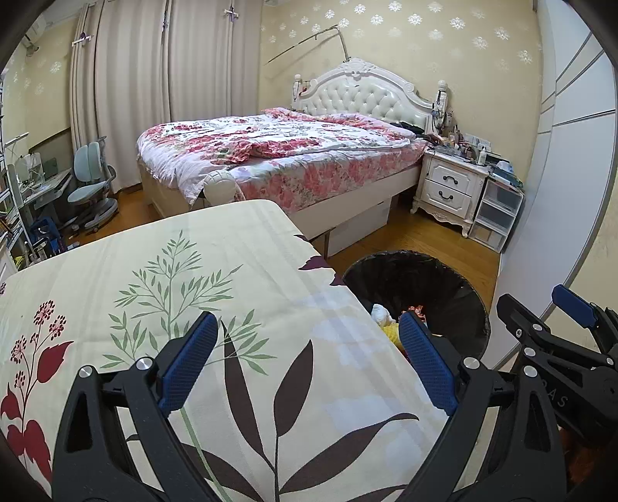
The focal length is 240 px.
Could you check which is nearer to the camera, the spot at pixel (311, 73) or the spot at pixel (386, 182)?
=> The spot at pixel (386, 182) is in front.
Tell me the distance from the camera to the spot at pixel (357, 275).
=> The depth is 1.3 ft.
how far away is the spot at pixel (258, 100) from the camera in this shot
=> I'd estimate 9.4 ft.
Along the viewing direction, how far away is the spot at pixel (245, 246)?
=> Approximately 1.1 ft.
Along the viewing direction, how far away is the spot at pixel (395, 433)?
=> It's about 0.5 ft away.
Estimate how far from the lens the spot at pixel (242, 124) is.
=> 5.5 ft, roughly.
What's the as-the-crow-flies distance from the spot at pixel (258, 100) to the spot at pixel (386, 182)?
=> 8.4 ft
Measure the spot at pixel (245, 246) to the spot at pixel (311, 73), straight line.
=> 9.8 ft or so.
